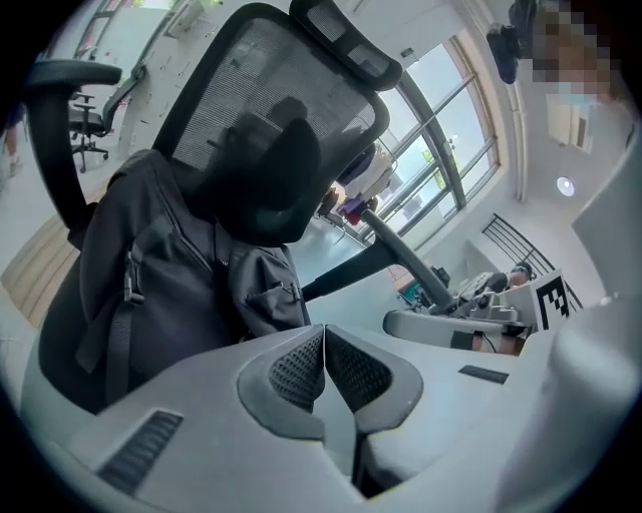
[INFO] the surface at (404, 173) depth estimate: 2.5 m
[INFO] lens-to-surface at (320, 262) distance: 2.0 m
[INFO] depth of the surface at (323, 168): 0.4 m
